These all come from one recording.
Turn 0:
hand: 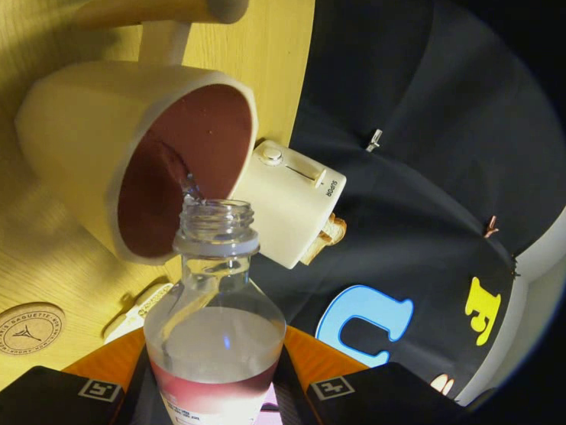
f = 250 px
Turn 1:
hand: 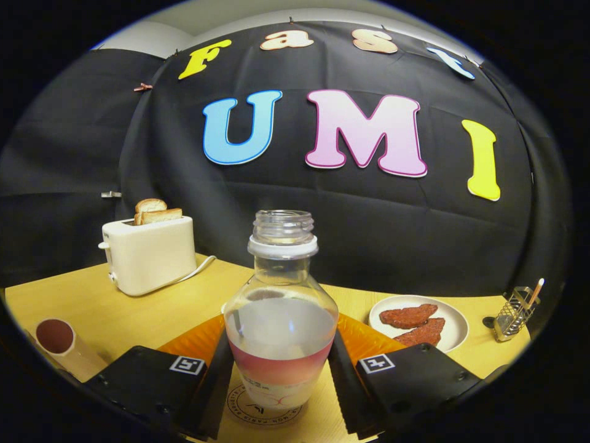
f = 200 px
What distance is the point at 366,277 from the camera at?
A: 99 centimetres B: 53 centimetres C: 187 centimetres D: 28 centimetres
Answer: B
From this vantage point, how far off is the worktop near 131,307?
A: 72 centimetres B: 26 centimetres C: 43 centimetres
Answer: B
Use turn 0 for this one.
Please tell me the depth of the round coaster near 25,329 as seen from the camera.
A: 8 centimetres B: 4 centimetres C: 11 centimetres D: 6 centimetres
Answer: C
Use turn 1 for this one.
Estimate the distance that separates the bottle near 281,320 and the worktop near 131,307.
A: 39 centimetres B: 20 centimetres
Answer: A
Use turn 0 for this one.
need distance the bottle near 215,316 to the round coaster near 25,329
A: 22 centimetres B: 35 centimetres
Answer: A
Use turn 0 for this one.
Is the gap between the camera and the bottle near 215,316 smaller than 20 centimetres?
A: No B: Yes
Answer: B
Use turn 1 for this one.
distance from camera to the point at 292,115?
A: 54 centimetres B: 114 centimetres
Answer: A
